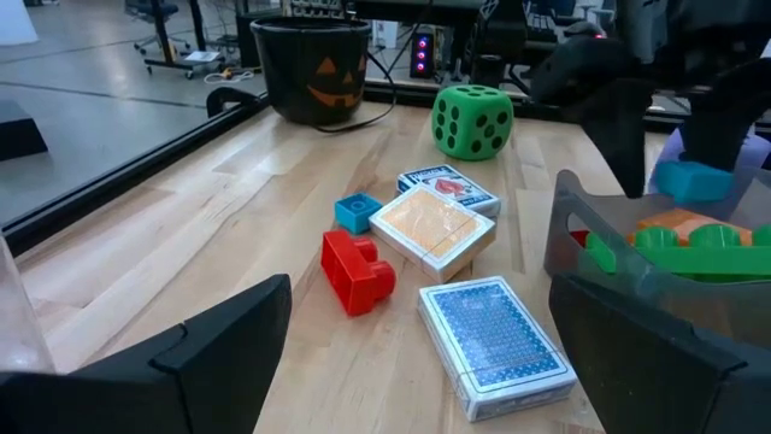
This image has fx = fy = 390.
Prompt: After swapping the blue block at (357, 206) with the orange block at (678, 218), is the blue block at (357, 206) on the left or right side of the orange block at (678, 218), as seen by the camera?
A) right B) left
Response: A

Prompt: From the camera's angle, does the orange block at (678, 218) head right if it's pushed at the green die at (472, 116)?
A) no B) yes
Response: A

